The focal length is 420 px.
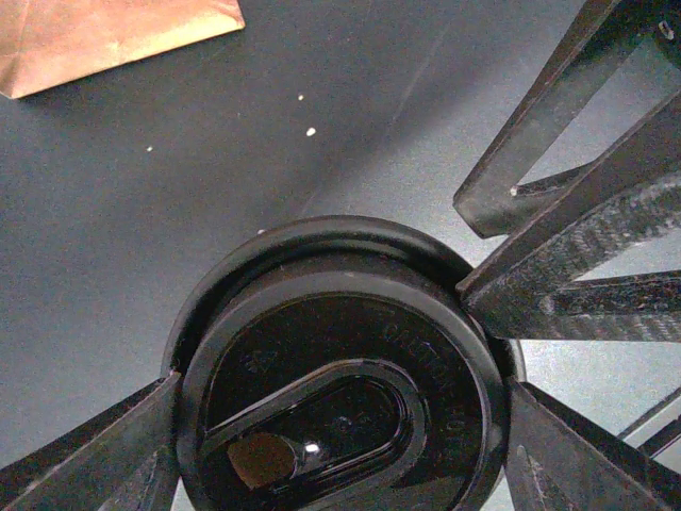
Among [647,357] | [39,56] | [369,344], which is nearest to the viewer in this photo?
[369,344]

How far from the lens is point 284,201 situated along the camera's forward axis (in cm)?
20.8

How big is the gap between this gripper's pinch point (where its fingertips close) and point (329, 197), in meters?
0.130

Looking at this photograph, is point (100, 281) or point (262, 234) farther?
point (100, 281)

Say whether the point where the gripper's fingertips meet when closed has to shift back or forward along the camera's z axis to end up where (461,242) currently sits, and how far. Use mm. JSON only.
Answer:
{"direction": "forward", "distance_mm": 117}

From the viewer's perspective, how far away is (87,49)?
189 mm

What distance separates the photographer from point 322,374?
0.290 ft

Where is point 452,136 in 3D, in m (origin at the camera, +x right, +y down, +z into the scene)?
(0.056, -0.061, 0.209)

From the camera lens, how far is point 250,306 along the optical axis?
0.083m

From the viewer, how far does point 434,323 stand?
85mm

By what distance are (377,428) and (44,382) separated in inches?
7.79

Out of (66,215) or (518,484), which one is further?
(66,215)

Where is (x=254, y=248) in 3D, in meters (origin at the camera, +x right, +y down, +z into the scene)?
(-0.019, -0.002, 0.094)

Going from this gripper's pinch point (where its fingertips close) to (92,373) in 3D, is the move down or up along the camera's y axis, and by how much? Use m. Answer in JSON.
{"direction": "down", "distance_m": 0.025}

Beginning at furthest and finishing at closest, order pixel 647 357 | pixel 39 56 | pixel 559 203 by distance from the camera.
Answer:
1. pixel 647 357
2. pixel 39 56
3. pixel 559 203

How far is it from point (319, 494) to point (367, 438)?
16 mm

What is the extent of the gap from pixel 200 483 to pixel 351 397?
0.036m

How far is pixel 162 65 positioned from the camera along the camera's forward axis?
0.203 m

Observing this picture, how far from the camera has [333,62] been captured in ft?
0.674

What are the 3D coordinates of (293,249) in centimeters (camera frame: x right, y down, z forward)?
(-1.1, -0.2, 9.5)

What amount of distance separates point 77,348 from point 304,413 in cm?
17.2

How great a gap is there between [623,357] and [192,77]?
10.44 inches

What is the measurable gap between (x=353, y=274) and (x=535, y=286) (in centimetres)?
3.4

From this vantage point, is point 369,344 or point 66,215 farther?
point 66,215

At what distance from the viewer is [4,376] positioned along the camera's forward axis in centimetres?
20.9

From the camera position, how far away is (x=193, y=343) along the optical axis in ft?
0.319

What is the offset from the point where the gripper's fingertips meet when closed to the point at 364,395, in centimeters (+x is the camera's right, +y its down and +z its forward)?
(0.5, -0.2, -0.2)
